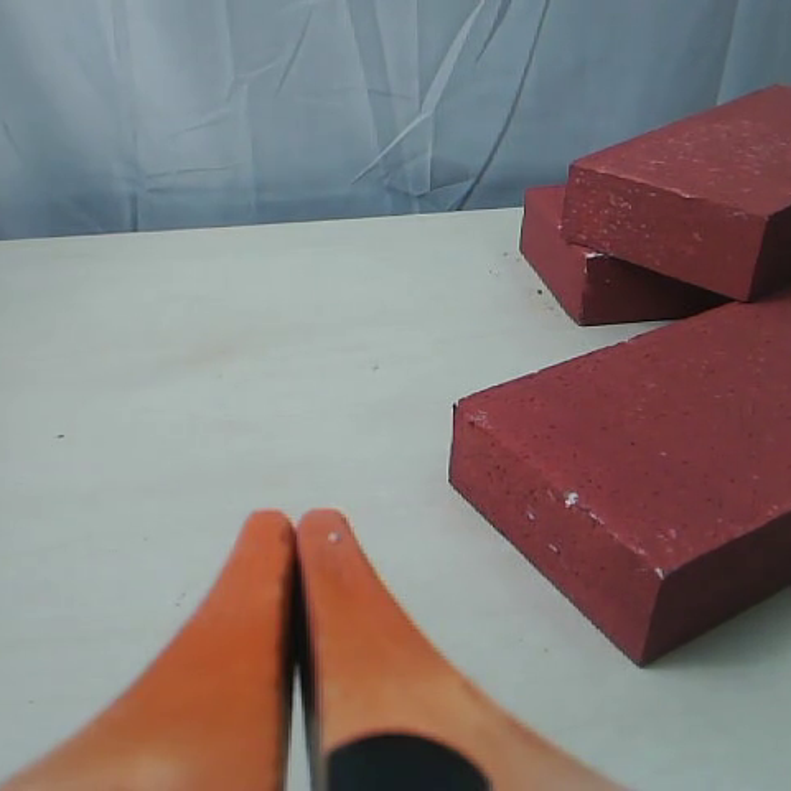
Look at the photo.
find the forward offset of the brick near x=659, y=477 from the fingertips along the approach axis
No need to be exact. 18 cm
Must the end effector translate rightward to align with the brick near x=659, y=477? Yes
